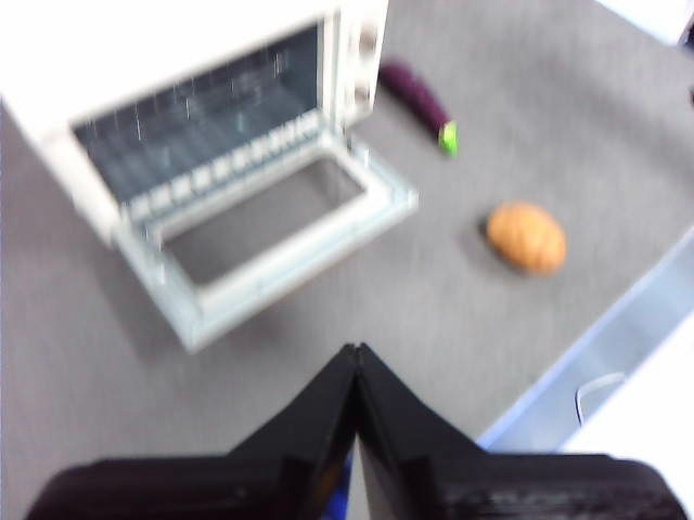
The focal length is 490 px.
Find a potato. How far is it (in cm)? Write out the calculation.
Location: (524, 232)
Edges: (498, 207), (558, 267)
Size in the image = √((558 - 498)² + (267 - 207)²) = 85 px
Actual size ≈ 9.7 cm
Distance from the camera = focal length × actual size / size in the image = 490 × 9.7 / 85 = 55.9 cm
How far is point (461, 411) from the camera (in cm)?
49.3
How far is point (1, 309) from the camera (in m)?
0.514
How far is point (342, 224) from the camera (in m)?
0.537
